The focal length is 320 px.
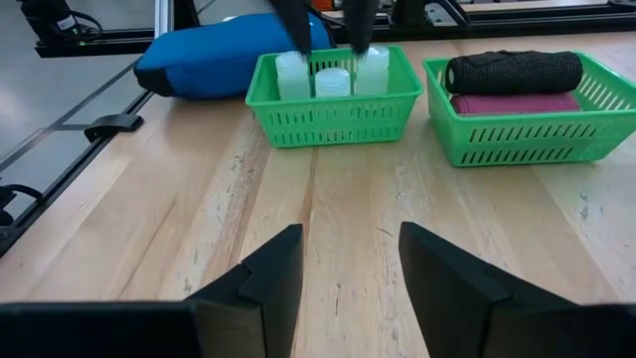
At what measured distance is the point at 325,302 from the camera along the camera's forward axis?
195 mm

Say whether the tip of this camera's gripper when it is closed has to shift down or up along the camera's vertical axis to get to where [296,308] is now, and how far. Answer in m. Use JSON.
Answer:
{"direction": "down", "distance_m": 0.018}

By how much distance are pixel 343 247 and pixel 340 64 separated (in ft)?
0.689

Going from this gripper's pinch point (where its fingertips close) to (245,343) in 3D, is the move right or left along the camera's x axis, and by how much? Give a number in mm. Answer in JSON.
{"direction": "left", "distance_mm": 22}

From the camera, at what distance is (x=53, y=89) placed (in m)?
2.376

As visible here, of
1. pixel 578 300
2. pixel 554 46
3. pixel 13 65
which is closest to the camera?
pixel 578 300

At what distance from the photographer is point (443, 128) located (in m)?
0.274

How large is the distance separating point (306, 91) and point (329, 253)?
184mm

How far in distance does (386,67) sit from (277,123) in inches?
5.16

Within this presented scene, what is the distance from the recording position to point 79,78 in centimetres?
250.0

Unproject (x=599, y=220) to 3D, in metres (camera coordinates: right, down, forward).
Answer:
(0.199, 0.028, 0.226)

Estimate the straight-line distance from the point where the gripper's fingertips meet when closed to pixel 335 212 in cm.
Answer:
14.0

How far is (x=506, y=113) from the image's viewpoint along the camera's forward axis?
0.883 ft

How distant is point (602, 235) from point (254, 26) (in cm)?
41.1

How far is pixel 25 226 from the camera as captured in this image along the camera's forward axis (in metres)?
0.260

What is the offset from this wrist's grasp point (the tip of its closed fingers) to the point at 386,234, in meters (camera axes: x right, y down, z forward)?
(0.037, 0.020, 0.121)

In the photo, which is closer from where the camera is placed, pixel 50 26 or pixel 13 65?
pixel 50 26

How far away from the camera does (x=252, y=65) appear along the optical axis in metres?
0.357

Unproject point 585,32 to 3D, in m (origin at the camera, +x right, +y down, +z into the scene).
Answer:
(0.398, -0.222, 0.475)

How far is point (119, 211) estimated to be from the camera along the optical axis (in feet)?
0.873

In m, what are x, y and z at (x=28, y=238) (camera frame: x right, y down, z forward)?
(-0.231, 0.046, 0.251)

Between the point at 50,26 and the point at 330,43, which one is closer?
the point at 330,43

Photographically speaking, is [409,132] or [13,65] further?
[13,65]

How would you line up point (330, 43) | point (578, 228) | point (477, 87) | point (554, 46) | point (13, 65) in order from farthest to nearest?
1. point (13, 65)
2. point (554, 46)
3. point (330, 43)
4. point (477, 87)
5. point (578, 228)

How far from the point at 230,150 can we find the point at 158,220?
97 mm

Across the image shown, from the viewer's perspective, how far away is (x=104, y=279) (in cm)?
21.8

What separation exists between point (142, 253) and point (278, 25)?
0.309 meters
